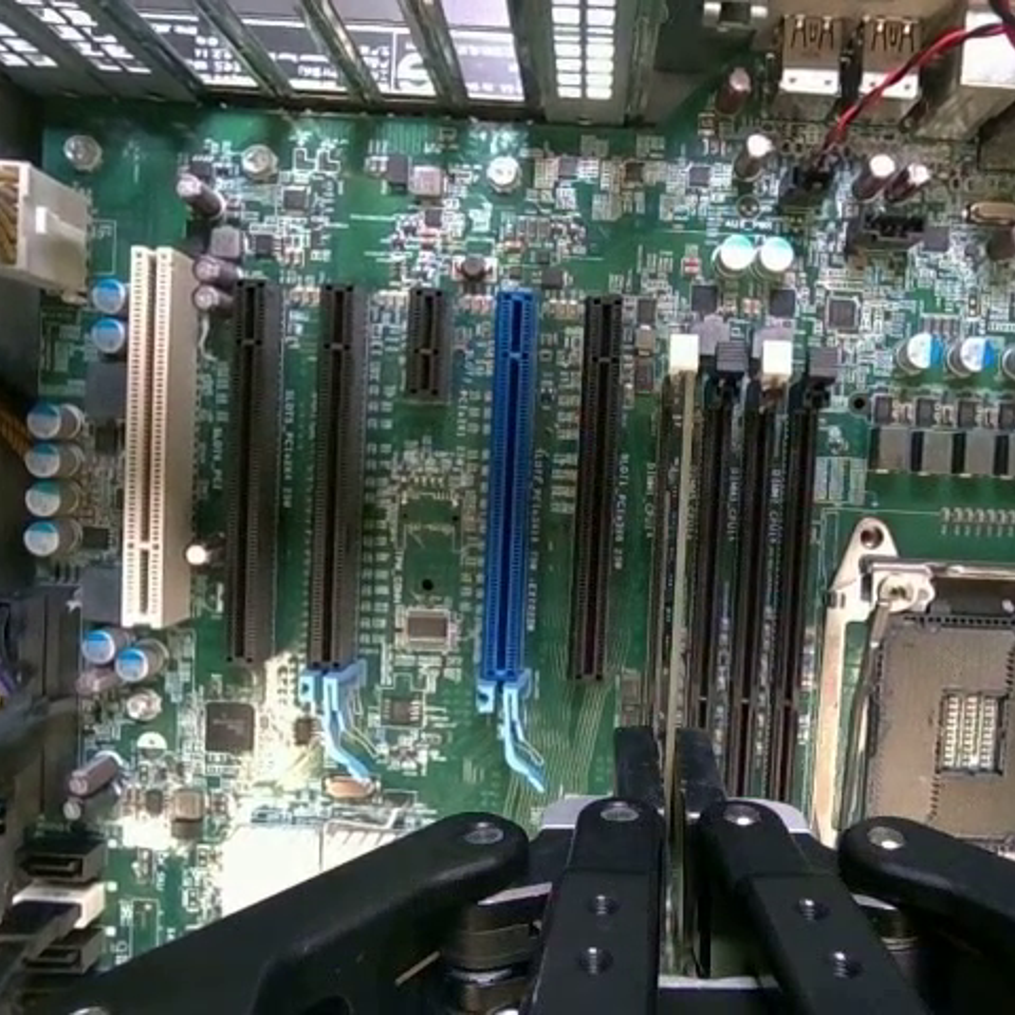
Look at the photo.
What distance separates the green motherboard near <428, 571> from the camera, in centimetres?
Around 20.0 cm.
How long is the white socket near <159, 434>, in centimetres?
Around 8.3 cm.
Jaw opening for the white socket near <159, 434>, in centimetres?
Around 1.5 cm.
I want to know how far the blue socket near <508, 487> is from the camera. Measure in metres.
Around 0.190 m.
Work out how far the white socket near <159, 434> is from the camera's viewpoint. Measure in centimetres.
Around 18.2 cm.
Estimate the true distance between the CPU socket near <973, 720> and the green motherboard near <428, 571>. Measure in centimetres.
Around 13.7 cm.
